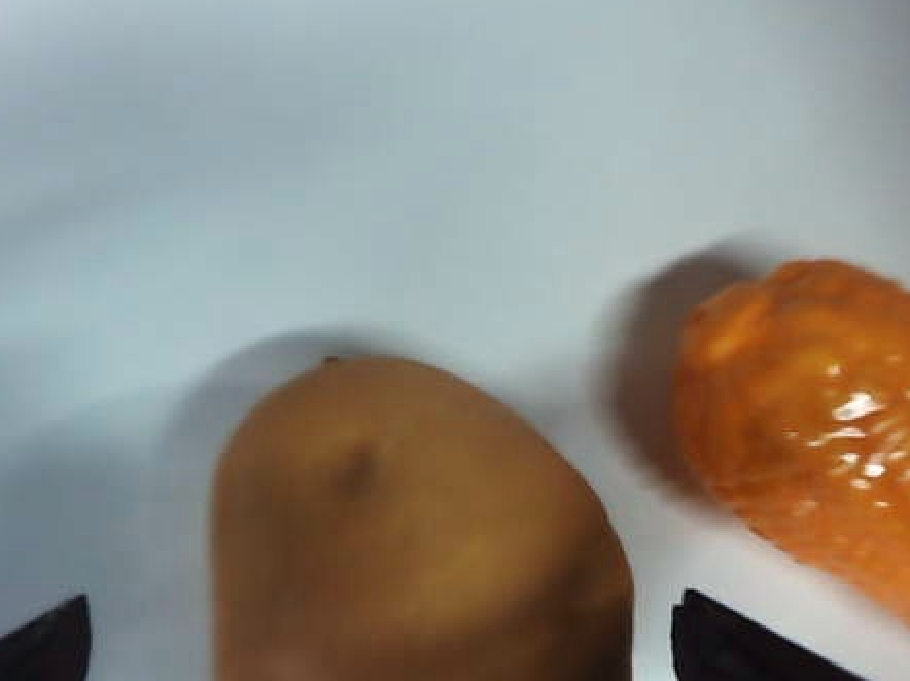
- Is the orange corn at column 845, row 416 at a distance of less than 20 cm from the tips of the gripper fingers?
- yes
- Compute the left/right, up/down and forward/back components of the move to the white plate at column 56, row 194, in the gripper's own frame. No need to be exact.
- left by 6 cm, then up by 5 cm, then forward by 7 cm
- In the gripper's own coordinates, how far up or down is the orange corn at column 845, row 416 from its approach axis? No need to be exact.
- up by 2 cm
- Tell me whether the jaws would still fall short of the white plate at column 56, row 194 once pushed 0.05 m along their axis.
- yes
